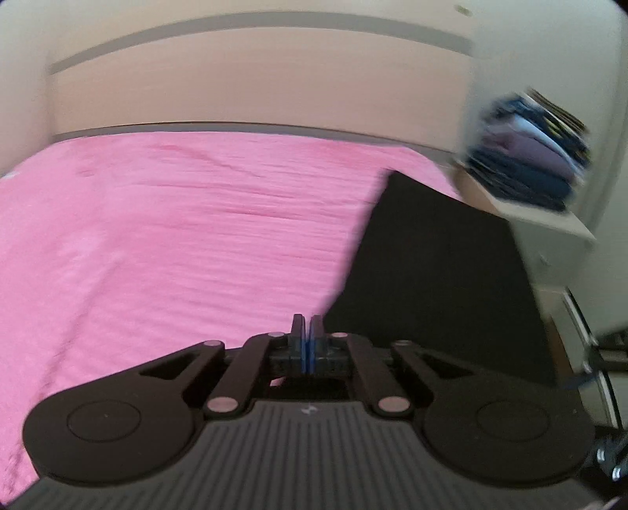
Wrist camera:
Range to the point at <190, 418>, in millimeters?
Somewhere near 56 mm.
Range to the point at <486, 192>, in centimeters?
It's 63.4 cm away.
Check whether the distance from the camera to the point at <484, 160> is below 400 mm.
No.
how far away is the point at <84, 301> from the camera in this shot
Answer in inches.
It's 9.5 in away.
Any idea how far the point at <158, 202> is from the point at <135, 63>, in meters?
Straight line: 0.620 m.
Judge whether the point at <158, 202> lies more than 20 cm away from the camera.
Yes.
